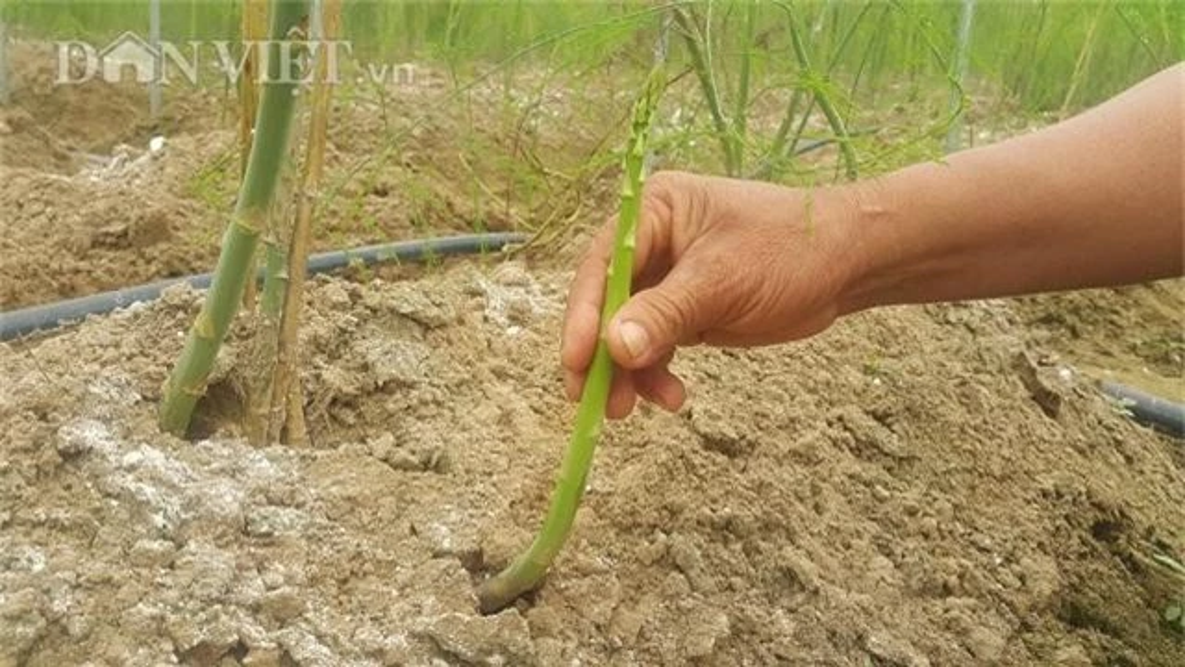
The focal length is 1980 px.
(1) What's the z-distance of the surface at (835, 534) from the camera in cm?
Solution: 99.7 cm
(2) Please tell me the depth of the harvested asparagus spear at (593, 384) as seen from the camera. Answer in cm.
Solution: 80.3 cm
(3) How long would a straight line from the surface at (698, 377) to the harvested asparagus spear at (593, 384) be in cm?
Solution: 31.6 cm
(4) Tell me which of the surface at (698, 377) and the surface at (680, 501) is more distant from the lens.
Solution: the surface at (698, 377)
